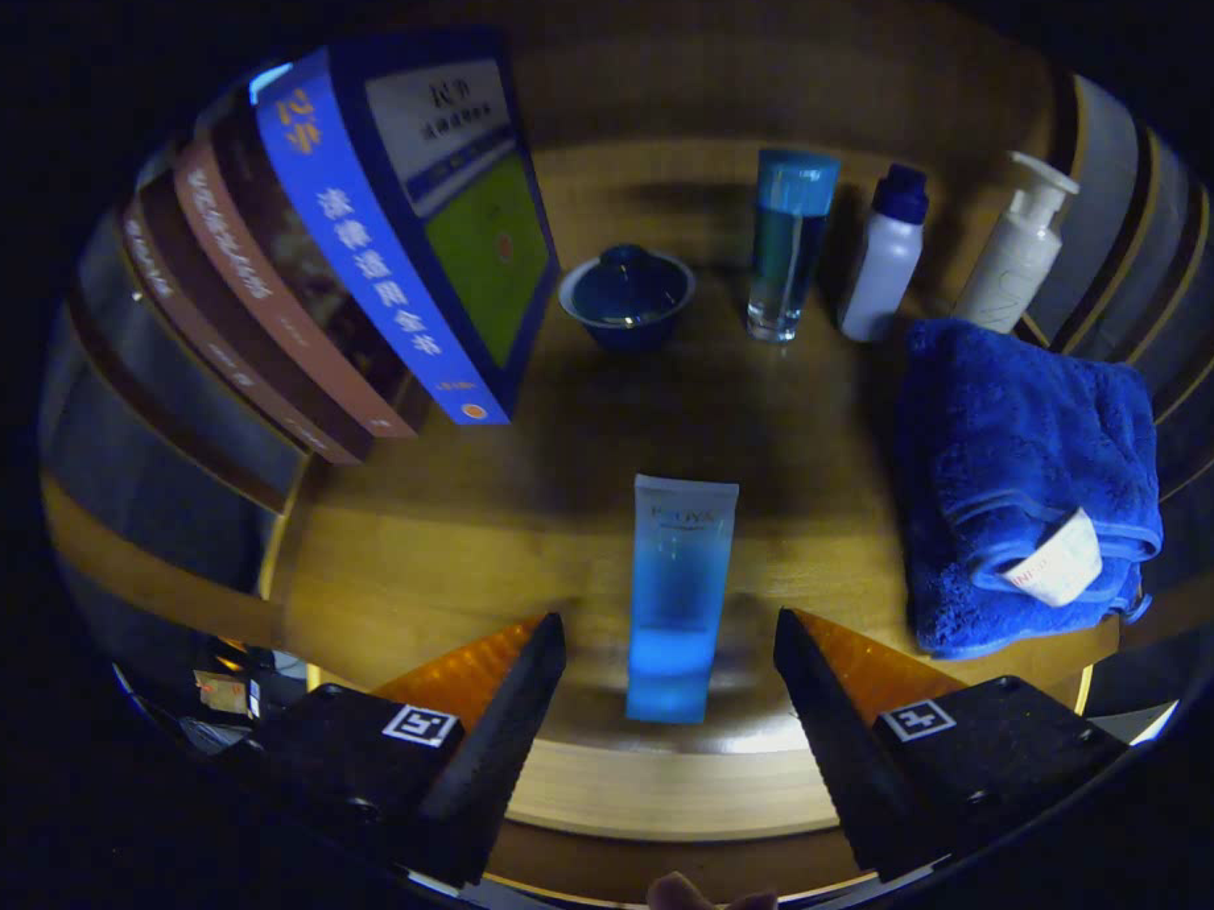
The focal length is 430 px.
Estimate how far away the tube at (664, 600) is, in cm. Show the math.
Real span ≈ 3.3 cm
Opposite edges: (631, 597), (722, 606)
Span in pixels = √((722 - 631)² + (606 - 597)²) = 91 px
Distance = focal length · real span / span in pixels = 430 · 3.3 / 91 = 15.6 cm
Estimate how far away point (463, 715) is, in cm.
7.3
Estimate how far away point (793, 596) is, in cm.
17.7
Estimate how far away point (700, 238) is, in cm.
27.4
